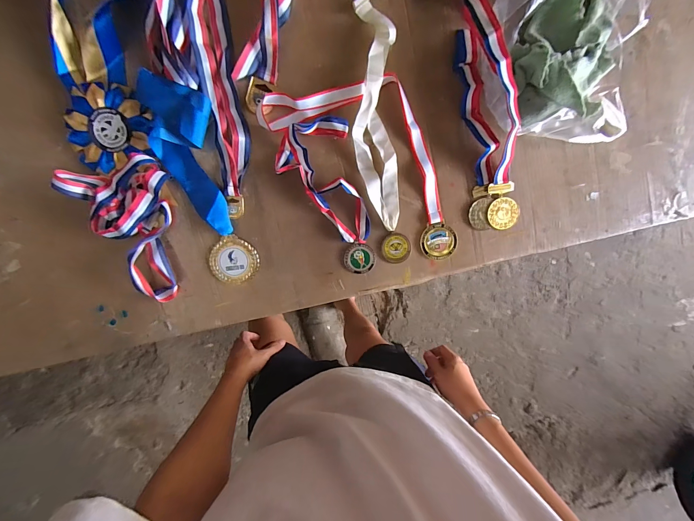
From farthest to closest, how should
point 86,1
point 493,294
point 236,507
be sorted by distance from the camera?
point 493,294, point 86,1, point 236,507

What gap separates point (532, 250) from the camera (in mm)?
517

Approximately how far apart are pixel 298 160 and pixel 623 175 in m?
0.510

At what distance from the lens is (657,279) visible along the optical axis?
1.335 metres

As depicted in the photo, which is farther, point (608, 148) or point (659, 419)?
point (659, 419)

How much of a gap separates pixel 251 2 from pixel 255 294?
42.7 cm

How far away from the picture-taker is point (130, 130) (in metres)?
0.463

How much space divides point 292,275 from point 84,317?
334 mm

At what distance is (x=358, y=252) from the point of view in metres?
0.502

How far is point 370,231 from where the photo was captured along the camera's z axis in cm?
49.5

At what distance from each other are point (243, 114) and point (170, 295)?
30.1 centimetres

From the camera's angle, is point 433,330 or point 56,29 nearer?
point 56,29

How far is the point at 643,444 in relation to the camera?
1.454m

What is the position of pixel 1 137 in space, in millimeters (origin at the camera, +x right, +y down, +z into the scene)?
(-507, -181, 465)

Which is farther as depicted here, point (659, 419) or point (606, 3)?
point (659, 419)

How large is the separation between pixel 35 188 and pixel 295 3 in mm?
479

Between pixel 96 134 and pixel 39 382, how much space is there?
1.332m

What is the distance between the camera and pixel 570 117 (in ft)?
1.553

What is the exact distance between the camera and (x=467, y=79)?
0.452 metres

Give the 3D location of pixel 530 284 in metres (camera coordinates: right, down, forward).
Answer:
(0.771, 0.101, 1.327)

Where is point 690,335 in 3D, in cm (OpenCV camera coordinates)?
(150.5, 32.8, 138.8)

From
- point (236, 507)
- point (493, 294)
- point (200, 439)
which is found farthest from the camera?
point (493, 294)

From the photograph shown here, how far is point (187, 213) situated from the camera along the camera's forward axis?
0.491m
